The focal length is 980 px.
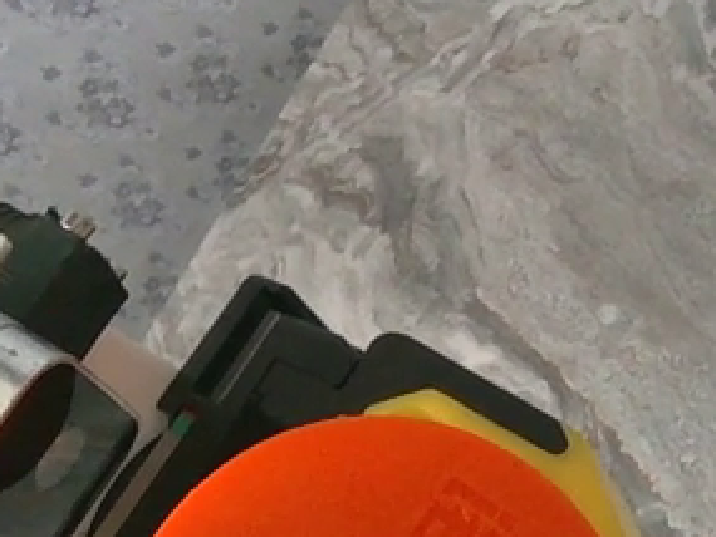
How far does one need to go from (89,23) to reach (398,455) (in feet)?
2.237

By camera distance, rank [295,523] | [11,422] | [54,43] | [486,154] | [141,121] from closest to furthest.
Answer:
[295,523]
[11,422]
[486,154]
[54,43]
[141,121]

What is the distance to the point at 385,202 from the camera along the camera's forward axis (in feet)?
2.006

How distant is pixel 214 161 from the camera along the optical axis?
800 mm

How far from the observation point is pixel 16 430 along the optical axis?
129 mm

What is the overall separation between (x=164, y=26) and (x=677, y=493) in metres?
0.515

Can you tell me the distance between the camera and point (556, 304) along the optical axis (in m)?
0.484

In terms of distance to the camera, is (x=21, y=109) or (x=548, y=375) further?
(x=21, y=109)

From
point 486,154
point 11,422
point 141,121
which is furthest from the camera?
point 141,121

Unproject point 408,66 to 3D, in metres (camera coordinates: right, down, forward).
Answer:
(0.033, -0.133, 0.649)

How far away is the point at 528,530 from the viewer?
83mm

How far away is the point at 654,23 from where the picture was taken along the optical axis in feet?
1.671

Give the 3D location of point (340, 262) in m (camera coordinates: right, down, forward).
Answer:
(-0.011, -0.004, 0.619)

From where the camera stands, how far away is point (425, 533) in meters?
0.083

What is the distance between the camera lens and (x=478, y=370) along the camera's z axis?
504 mm

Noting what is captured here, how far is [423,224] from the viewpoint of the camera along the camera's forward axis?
0.578m

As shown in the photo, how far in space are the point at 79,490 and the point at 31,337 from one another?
0.033 m

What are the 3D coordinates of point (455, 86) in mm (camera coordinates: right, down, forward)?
(60, -112, 606)

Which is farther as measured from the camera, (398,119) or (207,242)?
(207,242)

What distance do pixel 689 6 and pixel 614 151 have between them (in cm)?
8.4

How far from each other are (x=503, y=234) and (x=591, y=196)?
0.054 m

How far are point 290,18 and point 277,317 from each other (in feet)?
2.055

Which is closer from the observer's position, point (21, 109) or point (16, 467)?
point (16, 467)
